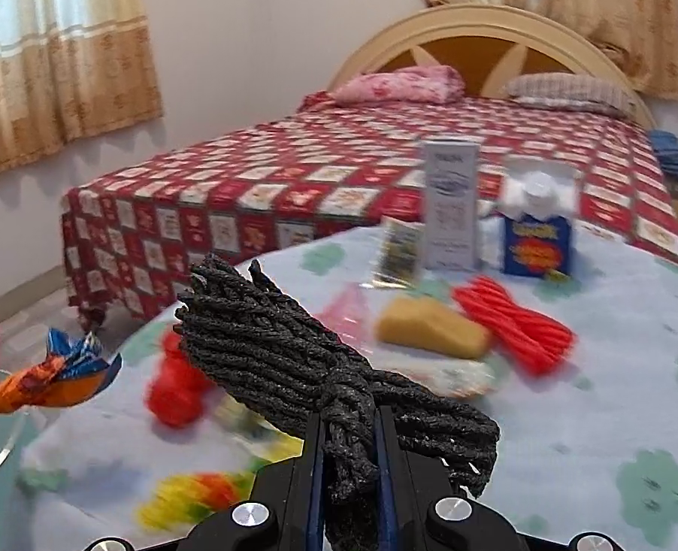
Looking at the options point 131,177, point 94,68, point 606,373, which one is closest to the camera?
point 606,373

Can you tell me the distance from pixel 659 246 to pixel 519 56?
203.4 cm

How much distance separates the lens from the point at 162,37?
233.2 cm

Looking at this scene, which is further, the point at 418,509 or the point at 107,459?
the point at 107,459

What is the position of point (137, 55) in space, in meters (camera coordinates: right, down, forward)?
(-1.104, -1.231, 2.188)

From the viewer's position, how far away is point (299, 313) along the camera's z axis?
6.10 inches

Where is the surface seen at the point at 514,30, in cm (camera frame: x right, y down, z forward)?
(92.5, -132.4, 211.2)

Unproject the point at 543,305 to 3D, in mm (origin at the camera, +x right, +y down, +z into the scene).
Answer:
(176, 24, 375)

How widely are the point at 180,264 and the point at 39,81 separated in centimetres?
155.2

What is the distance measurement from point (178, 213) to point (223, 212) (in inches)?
6.20

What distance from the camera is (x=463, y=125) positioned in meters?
1.438

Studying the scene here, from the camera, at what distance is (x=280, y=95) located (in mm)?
3096

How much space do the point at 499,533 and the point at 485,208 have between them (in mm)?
606

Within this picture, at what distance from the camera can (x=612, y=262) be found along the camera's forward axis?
1.389 ft

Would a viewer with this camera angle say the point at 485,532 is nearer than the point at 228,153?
Yes

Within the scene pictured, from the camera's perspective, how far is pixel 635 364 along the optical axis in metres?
0.283

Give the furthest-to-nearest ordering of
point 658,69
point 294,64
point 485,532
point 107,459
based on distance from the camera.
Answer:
point 294,64, point 658,69, point 107,459, point 485,532

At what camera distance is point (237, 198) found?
0.864 m

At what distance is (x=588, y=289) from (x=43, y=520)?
45.9cm

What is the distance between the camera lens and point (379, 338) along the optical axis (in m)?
0.355

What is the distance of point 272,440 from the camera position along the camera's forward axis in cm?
23.6

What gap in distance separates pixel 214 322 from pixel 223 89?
9.789ft

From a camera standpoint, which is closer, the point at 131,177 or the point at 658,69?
the point at 131,177
